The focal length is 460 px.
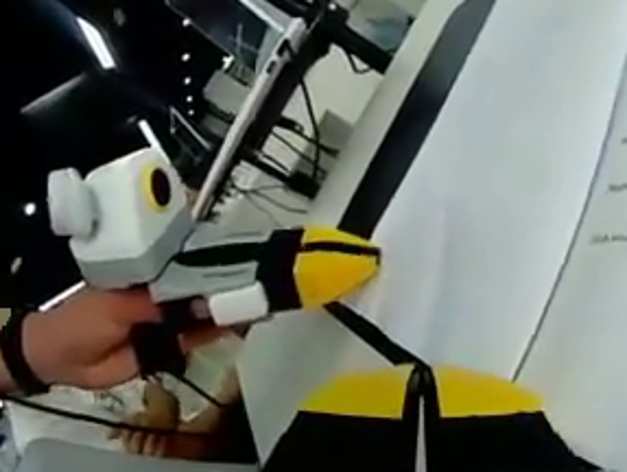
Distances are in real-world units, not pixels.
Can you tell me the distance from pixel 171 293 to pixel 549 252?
19.6cm

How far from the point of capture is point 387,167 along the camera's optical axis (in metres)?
0.354

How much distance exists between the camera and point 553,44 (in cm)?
18.8

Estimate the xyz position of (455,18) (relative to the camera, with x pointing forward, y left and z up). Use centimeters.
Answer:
(39.8, -13.3, 21.1)

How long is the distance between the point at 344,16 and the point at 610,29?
21.41 inches

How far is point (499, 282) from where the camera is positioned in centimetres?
14.9

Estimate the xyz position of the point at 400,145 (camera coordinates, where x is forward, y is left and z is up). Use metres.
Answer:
(0.349, -0.067, 0.070)

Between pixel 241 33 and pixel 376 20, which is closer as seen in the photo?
pixel 241 33

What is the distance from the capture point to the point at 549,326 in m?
0.116

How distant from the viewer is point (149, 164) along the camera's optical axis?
25.8 cm

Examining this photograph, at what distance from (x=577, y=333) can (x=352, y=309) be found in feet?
0.569

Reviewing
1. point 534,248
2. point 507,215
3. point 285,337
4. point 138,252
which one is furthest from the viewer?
point 285,337

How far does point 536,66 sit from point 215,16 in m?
0.521

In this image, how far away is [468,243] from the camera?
7.11 inches

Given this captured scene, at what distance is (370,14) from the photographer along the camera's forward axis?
375.3cm

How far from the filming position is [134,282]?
0.254 metres

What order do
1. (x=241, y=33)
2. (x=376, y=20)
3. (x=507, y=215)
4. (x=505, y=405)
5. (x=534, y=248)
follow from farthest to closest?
(x=376, y=20)
(x=241, y=33)
(x=507, y=215)
(x=534, y=248)
(x=505, y=405)

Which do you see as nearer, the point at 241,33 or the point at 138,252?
the point at 138,252

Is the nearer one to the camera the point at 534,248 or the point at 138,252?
the point at 534,248

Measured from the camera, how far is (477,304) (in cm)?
15.5

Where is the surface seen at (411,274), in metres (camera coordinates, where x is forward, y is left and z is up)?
(0.219, -0.047, -0.019)

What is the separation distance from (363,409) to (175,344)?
8.59 inches

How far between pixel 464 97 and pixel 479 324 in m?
0.177
